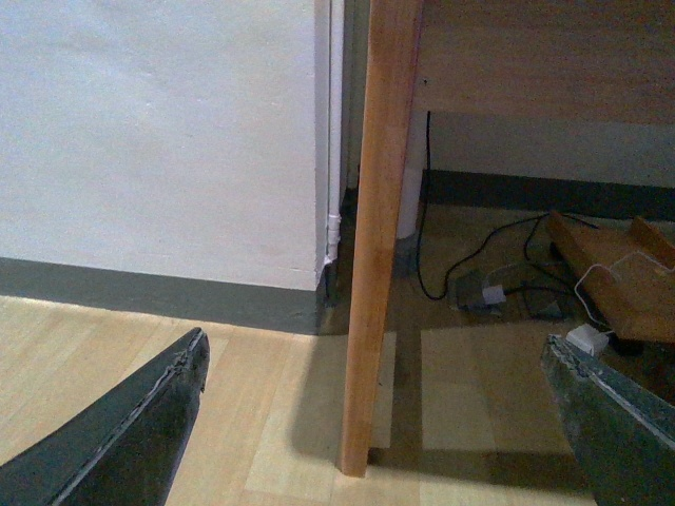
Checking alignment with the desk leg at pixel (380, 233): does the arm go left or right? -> Right
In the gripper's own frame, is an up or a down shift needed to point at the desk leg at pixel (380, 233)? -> Down
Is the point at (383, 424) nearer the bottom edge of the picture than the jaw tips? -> Yes
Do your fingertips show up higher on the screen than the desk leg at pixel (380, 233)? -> No
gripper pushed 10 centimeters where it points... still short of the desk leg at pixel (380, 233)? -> Yes
